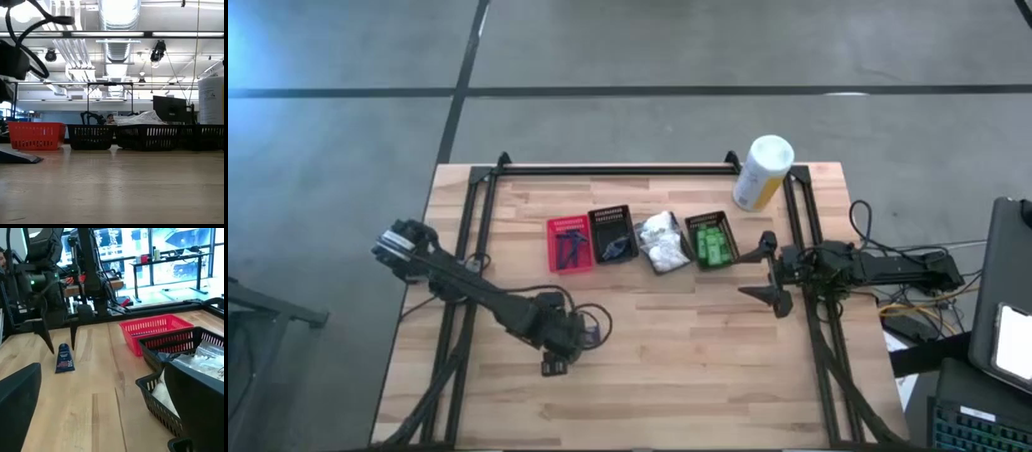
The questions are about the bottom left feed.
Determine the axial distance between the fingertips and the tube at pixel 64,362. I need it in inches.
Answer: 13.6in
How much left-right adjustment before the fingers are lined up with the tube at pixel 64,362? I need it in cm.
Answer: Left 7.0cm
